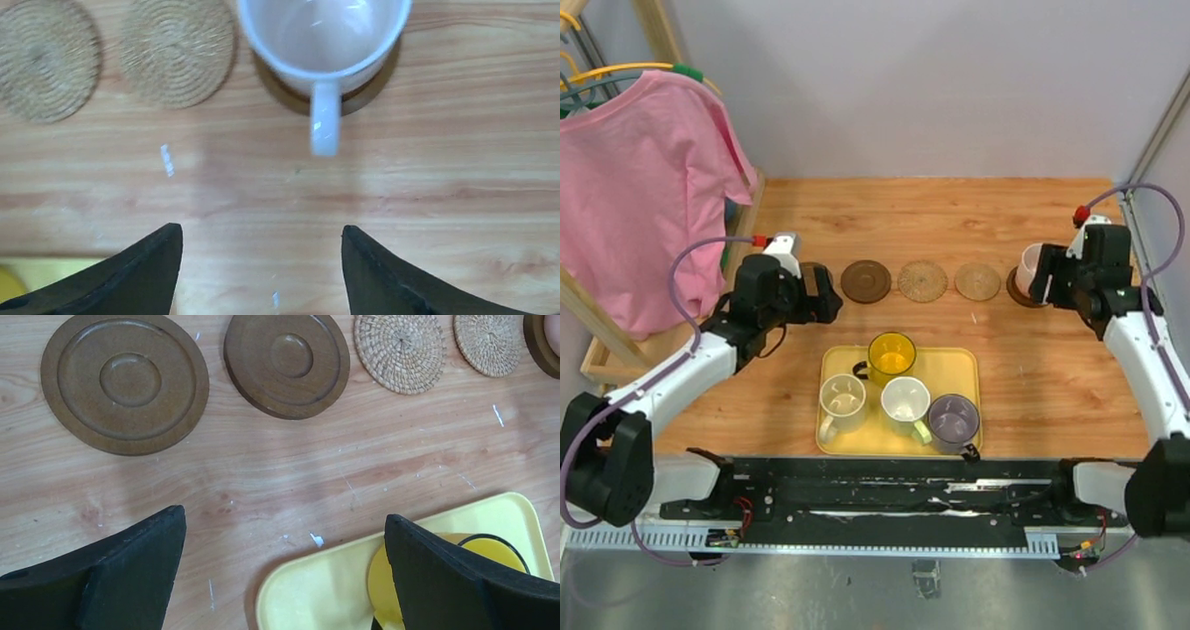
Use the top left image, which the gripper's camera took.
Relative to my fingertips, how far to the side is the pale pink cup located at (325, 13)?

4.2 cm right

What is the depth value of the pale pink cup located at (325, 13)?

28.3 cm

